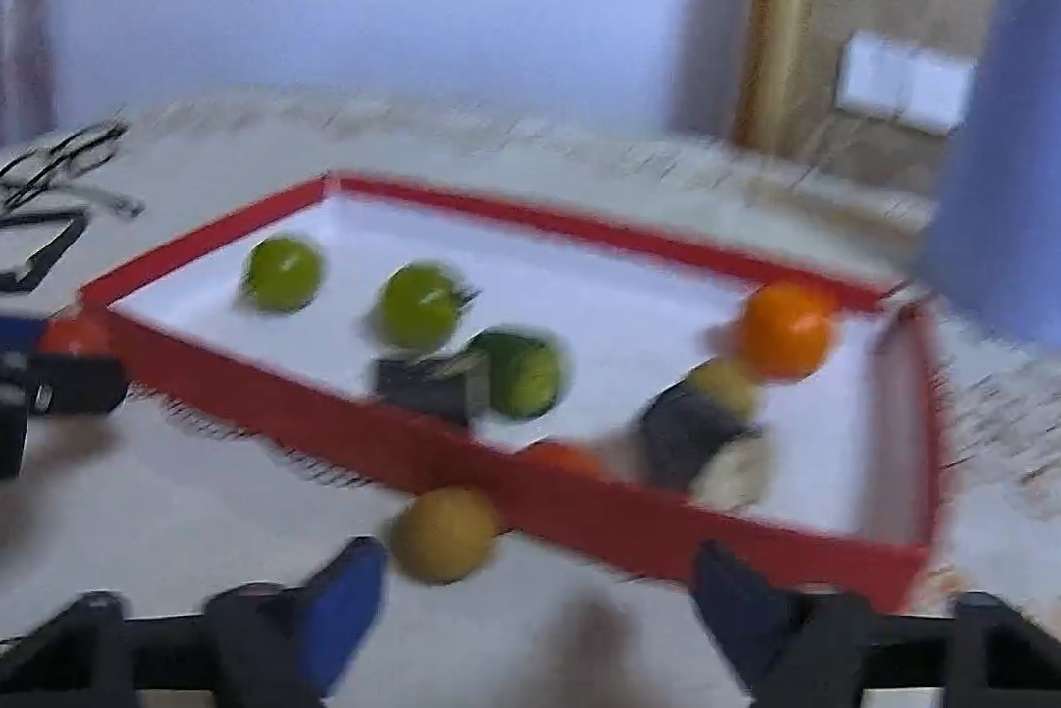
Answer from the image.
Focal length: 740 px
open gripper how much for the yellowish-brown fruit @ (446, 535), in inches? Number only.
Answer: 1
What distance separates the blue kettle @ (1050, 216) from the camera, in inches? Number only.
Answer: 13
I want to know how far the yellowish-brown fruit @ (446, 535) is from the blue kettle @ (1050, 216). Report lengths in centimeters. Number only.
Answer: 38
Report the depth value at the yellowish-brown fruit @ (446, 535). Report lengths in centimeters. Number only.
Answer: 18
